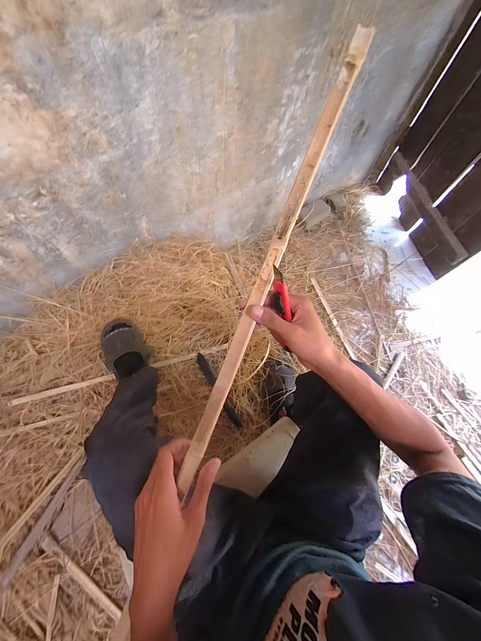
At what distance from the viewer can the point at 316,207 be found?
4.123ft

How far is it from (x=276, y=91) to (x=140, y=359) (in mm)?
983

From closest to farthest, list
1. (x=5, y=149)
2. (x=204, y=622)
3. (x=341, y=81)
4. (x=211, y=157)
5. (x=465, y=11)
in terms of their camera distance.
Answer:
(x=341, y=81) → (x=204, y=622) → (x=5, y=149) → (x=211, y=157) → (x=465, y=11)

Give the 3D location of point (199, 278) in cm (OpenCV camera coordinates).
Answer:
(-15.6, -15.8, 86.2)

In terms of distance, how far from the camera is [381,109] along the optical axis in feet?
3.53

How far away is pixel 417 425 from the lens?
1.136ft

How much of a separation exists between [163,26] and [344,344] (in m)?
1.09

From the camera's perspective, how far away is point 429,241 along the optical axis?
1.19m

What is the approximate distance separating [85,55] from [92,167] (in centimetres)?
20.8

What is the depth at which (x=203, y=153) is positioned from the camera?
0.74 metres

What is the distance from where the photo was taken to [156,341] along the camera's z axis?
862 millimetres

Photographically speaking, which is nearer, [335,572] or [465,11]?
[335,572]

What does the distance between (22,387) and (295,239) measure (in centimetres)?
131.6

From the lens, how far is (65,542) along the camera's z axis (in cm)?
65.7

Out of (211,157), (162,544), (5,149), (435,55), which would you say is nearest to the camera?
(162,544)

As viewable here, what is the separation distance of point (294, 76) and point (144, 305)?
35.33 inches

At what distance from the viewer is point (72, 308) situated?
2.530 ft

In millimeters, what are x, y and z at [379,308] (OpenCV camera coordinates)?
(686, -60, 1126)

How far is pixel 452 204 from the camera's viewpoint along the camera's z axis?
106.7 centimetres

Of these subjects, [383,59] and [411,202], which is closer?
[383,59]

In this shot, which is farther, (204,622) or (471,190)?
(471,190)

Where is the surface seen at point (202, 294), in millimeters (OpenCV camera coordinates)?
(-142, -99, 853)

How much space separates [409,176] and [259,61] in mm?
1077
